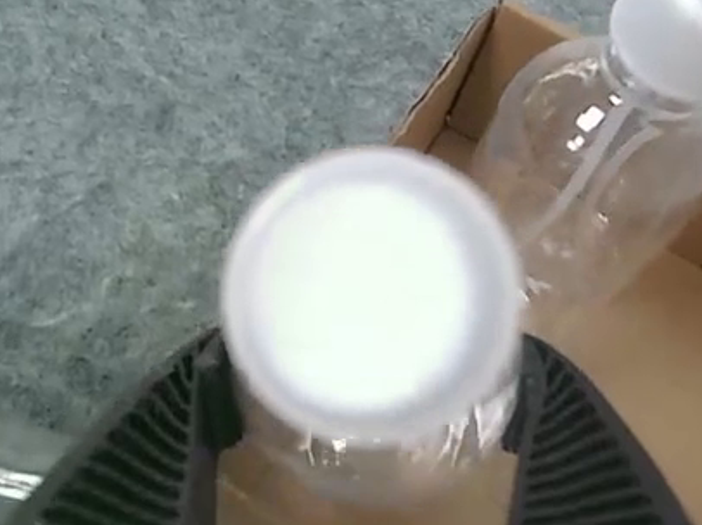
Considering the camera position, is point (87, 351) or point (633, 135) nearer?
point (633, 135)

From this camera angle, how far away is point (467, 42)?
0.209 meters

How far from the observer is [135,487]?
0.301ft

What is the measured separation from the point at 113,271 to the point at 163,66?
0.073 m

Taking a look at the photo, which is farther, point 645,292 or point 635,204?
point 645,292

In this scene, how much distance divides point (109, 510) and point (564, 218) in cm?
9.2

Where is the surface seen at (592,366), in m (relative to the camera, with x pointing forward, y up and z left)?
(0.219, -0.029, -0.067)

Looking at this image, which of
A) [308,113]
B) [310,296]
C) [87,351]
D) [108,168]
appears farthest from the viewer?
[308,113]

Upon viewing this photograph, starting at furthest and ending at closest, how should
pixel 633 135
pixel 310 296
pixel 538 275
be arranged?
pixel 538 275
pixel 633 135
pixel 310 296

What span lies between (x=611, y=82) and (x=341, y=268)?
55 millimetres

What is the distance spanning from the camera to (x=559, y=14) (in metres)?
0.298

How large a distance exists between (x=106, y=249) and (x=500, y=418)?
0.422ft

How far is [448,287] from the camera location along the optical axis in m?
0.103

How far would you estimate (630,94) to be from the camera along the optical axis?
0.118 metres

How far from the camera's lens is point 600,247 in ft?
0.477

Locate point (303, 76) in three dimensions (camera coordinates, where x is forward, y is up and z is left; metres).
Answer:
(0.250, 0.060, 0.016)

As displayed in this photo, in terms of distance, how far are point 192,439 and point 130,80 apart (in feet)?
0.527

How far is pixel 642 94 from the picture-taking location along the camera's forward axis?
4.57 inches

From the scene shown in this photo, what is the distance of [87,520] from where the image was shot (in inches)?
3.37

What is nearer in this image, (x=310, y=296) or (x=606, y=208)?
(x=310, y=296)

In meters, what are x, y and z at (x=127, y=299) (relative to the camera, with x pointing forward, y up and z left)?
(0.198, -0.009, 0.056)

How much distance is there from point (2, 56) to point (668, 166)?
18.9 cm

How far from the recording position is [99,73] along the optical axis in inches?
9.14
